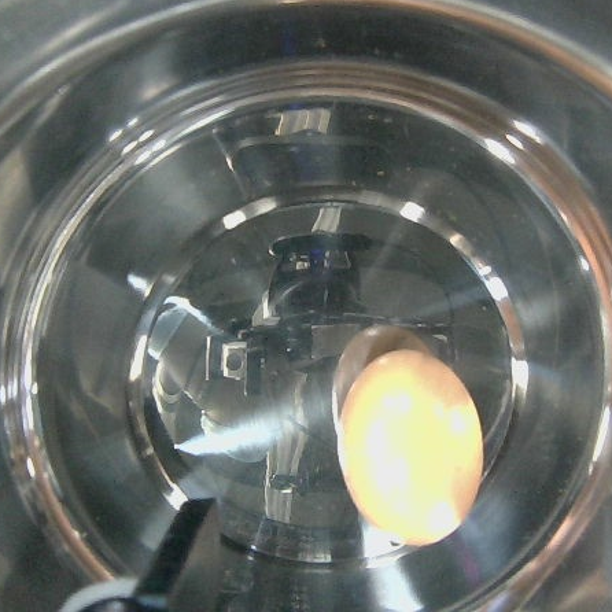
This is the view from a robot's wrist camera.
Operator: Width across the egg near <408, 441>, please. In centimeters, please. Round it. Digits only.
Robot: 4
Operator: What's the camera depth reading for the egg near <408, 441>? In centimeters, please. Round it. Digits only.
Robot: 16
